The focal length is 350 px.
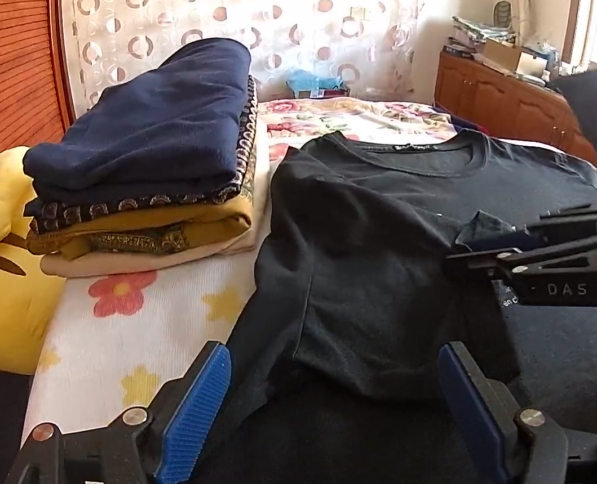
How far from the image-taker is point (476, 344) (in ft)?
0.555

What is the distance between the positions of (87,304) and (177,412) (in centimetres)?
17.2

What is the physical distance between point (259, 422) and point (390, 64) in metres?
2.210

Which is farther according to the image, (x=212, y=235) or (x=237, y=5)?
(x=237, y=5)

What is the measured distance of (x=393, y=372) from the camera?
159 millimetres

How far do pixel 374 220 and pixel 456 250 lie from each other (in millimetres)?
64

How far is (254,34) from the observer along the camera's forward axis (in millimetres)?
1709

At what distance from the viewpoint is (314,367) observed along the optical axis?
6.24 inches

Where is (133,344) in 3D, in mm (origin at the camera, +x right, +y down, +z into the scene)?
(-98, 58, 182)

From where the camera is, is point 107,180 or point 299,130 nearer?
point 107,180

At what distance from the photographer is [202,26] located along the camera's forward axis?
5.318 feet

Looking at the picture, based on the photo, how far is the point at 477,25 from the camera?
162.5 cm

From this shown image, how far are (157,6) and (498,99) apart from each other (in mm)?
1917

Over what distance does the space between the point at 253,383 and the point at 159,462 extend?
3.59 inches

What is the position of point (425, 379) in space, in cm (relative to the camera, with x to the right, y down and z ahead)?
(6.2, 6.8, 15.4)

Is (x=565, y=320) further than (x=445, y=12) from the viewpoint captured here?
No

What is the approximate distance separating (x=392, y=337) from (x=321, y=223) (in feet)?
0.316

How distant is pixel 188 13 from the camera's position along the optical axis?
5.104 feet

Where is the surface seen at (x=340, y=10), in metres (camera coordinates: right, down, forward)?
(0.207, -1.341, 1.685)

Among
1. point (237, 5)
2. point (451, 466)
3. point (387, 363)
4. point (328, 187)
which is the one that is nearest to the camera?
point (451, 466)

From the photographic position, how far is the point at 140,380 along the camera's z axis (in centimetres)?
16.3

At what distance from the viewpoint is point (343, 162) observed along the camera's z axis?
346 mm

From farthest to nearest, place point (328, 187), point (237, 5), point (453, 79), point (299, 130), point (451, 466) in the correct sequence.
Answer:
point (453, 79) > point (237, 5) > point (299, 130) > point (328, 187) > point (451, 466)
